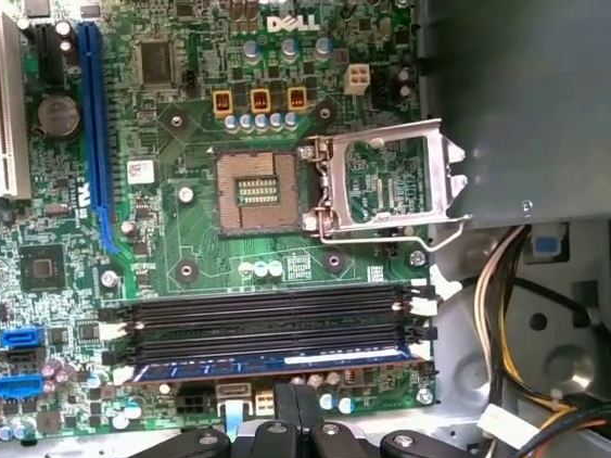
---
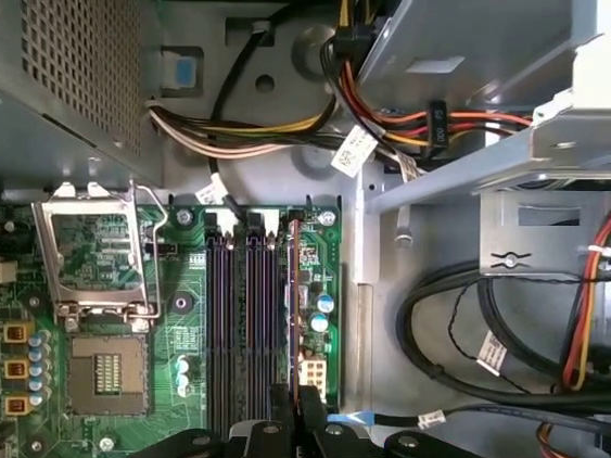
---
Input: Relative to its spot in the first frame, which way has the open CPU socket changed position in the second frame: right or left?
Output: Left.
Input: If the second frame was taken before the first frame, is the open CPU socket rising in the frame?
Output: Yes.
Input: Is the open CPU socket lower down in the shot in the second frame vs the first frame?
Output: Yes.
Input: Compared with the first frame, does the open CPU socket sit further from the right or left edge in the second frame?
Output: Right.
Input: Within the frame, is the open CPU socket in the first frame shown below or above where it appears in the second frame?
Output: Above.
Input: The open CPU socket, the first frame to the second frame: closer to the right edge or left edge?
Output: Left edge.
